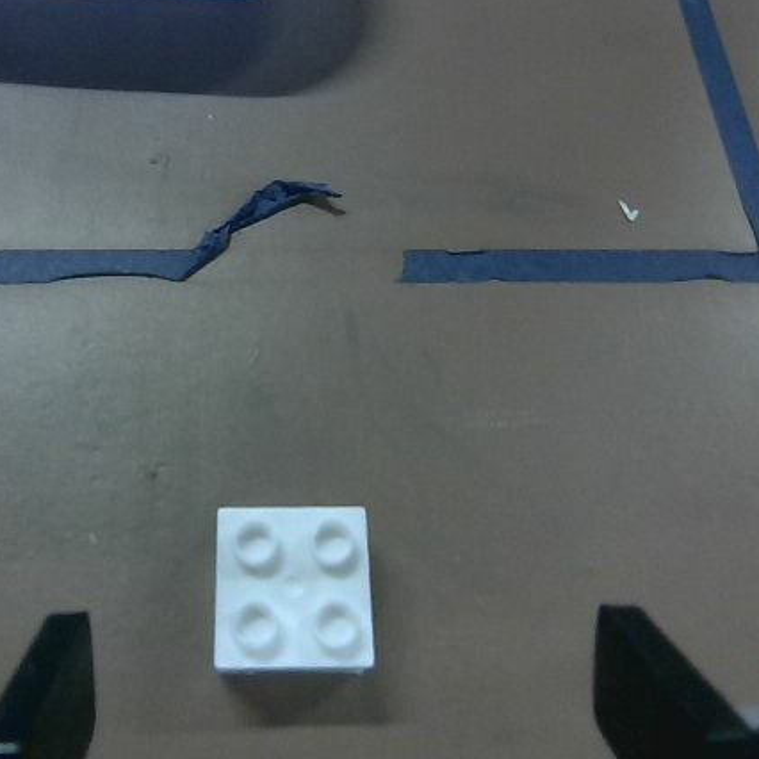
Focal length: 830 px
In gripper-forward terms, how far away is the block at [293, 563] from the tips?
1.3 cm
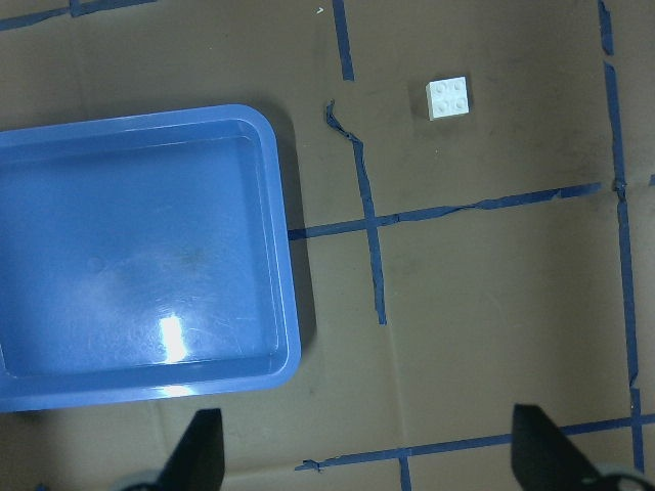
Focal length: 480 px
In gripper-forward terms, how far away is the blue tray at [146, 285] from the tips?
31.2 cm
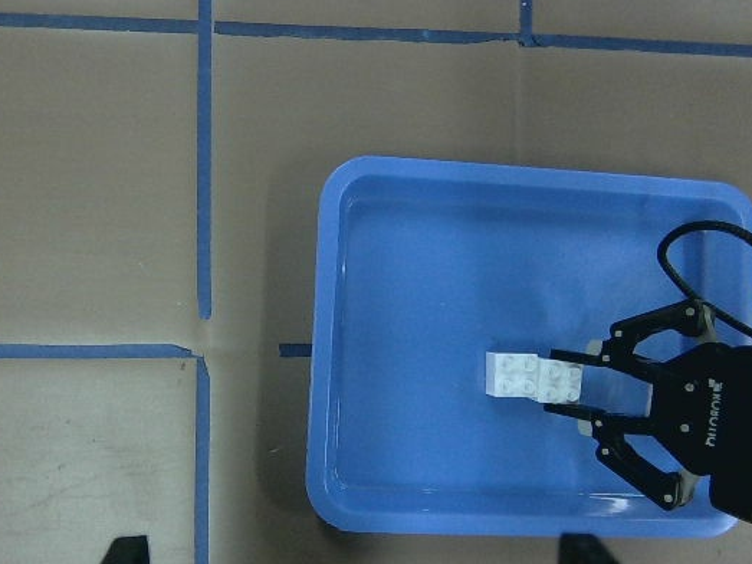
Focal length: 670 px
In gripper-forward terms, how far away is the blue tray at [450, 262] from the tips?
35.6 cm
